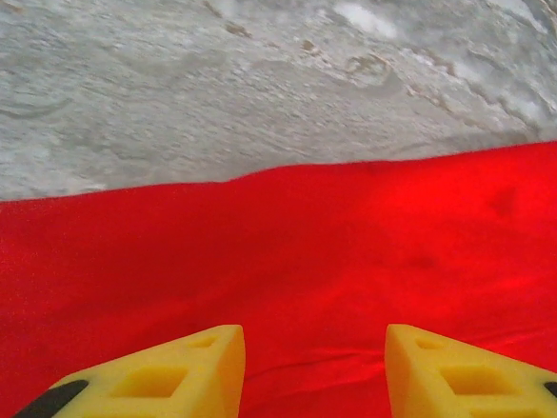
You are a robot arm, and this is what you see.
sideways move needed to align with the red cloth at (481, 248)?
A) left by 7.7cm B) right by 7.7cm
B) right by 7.7cm

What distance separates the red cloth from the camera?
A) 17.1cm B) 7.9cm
A) 17.1cm

